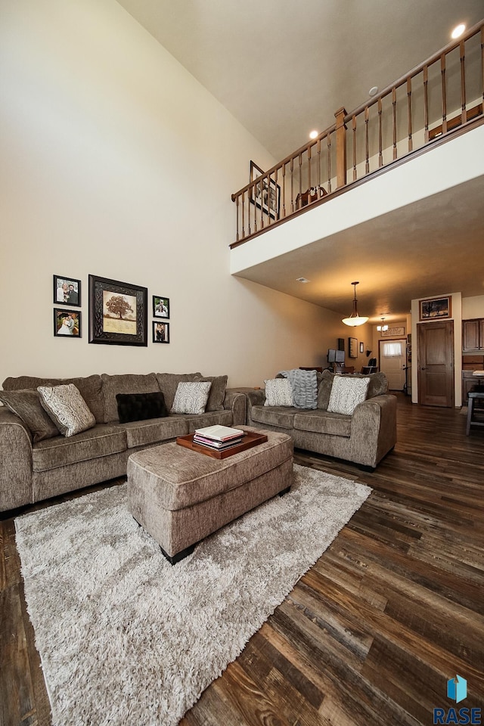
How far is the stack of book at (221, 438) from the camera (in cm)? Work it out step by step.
Edges: (195, 431), (241, 442)
Physical size ~ 31.4 cm
Size in pixels = sqrt((241 - 195)**2 + (442 - 431)**2) = 47 px
Focal length ~ 270 px
Depth = focal length * physical size / size in pixels = 270 * 31.4 / 47 = 180.4 cm
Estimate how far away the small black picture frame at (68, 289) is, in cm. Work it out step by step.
Edges: (67, 277), (67, 305)
Physical size ~ 29.0 cm
Size in pixels = 305 - 277 = 28 px
Depth = focal length * physical size / size in pixels = 270 * 29.0 / 28 = 279.6 cm
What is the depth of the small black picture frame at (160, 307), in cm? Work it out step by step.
Edges: (161, 296), (161, 318)
Physical size ~ 29.4 cm
Size in pixels = 318 - 296 = 22 px
Depth = focal length * physical size / size in pixels = 270 * 29.4 / 22 = 360.8 cm
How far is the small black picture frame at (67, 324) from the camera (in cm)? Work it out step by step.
Edges: (67, 309), (67, 337)
Physical size ~ 28.5 cm
Size in pixels = 337 - 309 = 28 px
Depth = focal length * physical size / size in pixels = 270 * 28.5 / 28 = 274.8 cm
